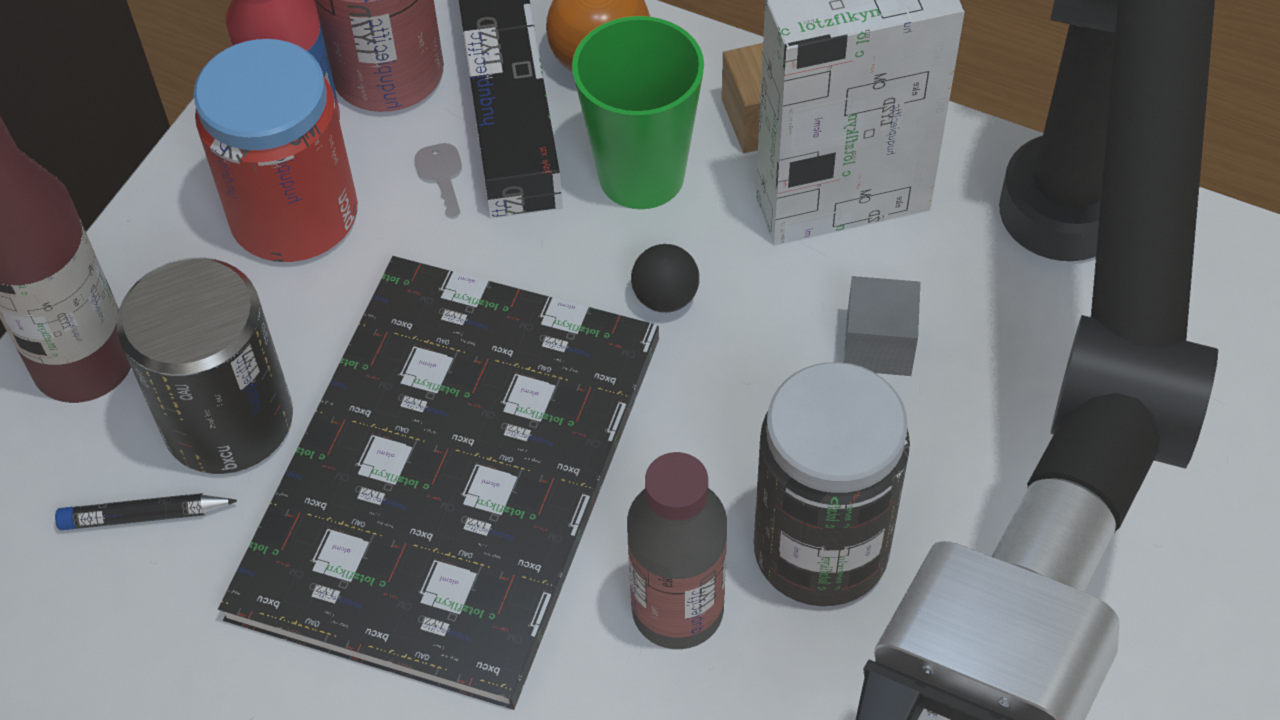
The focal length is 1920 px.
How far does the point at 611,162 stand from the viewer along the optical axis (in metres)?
1.124

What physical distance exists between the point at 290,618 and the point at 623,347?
241mm

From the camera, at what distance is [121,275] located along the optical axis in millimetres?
1143

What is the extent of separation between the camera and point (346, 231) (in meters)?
1.147

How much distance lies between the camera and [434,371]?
108.3 centimetres

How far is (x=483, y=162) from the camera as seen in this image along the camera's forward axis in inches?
44.80

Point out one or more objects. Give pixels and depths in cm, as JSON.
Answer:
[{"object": "book", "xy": [445, 481], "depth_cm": 104.4}, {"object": "bottle", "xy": [677, 554], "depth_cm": 91.9}]

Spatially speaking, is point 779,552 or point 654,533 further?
point 779,552

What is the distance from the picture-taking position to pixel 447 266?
114.1cm

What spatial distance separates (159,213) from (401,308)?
0.578 ft

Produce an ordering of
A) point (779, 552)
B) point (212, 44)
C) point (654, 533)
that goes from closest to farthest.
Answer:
point (654, 533) < point (779, 552) < point (212, 44)

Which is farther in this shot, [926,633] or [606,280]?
[606,280]

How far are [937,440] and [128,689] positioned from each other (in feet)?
1.493

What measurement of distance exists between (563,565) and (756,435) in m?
0.137

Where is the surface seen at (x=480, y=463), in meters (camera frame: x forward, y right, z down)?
(1.050, -0.087, 0.057)

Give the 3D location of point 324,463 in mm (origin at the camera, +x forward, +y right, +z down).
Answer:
(1052, -173, 57)

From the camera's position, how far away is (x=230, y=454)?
104.5 cm

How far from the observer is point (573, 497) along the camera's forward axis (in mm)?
1037
